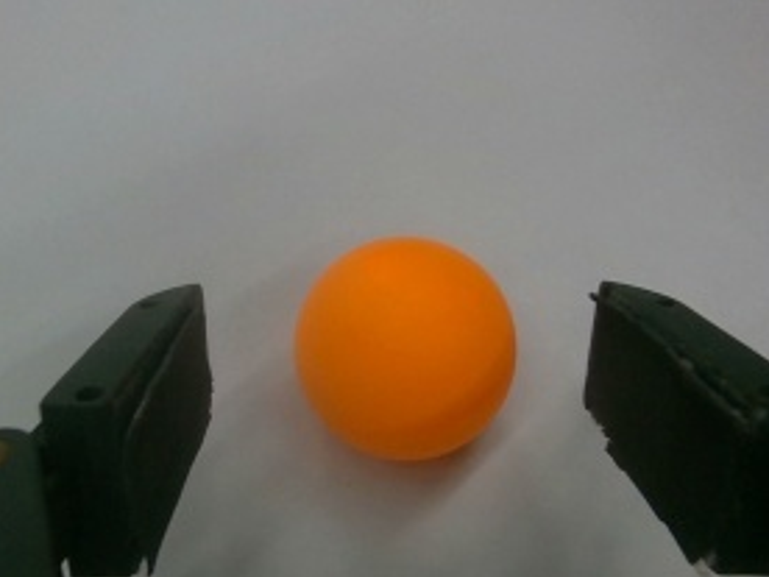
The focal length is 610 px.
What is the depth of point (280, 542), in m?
0.109
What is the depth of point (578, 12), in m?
0.211
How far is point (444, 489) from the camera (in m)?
0.117
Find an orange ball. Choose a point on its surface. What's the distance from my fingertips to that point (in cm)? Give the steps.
Where the fingertips would meet: pixel (391, 327), depth ≈ 11.4 cm
Orange ball: pixel (408, 347), depth ≈ 9.5 cm
Forward = object depth − fingertip depth = 9.5 − 11.4 = -1.9 cm
Right of the fingertips ≈ 0.1 cm
Down from the fingertips ≈ 0.2 cm
Straight-line distance = √(forward² + right² + down²) = √((-1.9)² + 0.1² + 0.2²) = 1.9 cm
